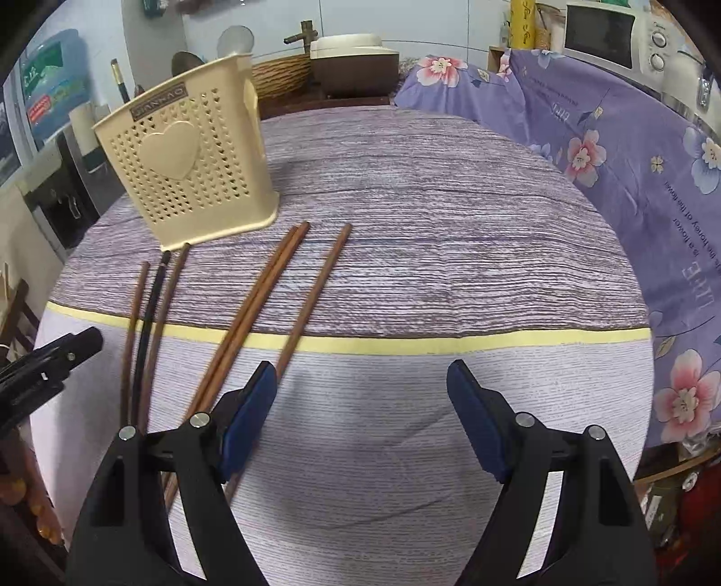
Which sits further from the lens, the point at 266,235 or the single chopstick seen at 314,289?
the point at 266,235

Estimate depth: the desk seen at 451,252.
about 19.9 centimetres

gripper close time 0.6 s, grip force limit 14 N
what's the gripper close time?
The gripper close time is 0.6 s.

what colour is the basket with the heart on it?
Cream / pale yellow

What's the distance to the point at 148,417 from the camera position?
about 12.7 centimetres

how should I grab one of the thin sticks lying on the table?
Pinch across its middle, gently

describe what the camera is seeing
A gripper is over a round-edged table with several thin brown and black sticks and a perforated plastic basket, with a floral purple cloth and a microwave behind.

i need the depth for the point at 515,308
about 16.1 centimetres

